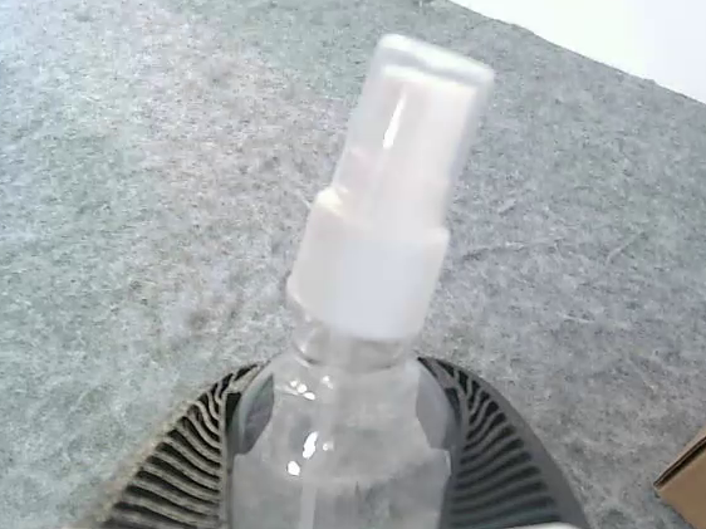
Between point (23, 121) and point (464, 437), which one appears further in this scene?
point (23, 121)

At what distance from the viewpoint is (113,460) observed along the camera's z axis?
0.744 ft

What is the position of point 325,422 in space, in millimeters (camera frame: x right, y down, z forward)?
(-5, 30, 107)

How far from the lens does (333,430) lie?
107 millimetres

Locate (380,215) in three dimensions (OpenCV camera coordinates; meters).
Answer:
(0.005, -0.009, 0.104)

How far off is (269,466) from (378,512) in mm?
22

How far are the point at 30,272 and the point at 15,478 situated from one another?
3.94 inches

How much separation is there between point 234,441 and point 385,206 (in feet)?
0.161

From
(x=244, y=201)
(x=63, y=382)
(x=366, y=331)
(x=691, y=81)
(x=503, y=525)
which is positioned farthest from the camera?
(x=691, y=81)

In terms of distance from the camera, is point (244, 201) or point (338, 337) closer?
point (338, 337)

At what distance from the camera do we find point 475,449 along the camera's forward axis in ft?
0.309

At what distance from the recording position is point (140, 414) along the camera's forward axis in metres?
0.238

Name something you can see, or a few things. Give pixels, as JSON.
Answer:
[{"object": "clear bottle", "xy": [339, 463]}]

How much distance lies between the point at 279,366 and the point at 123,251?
208mm

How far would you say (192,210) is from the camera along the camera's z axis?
307 millimetres

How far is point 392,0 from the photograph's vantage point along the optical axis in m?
0.468

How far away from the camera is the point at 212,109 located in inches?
14.11

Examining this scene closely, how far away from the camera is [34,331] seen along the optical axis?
0.262 metres
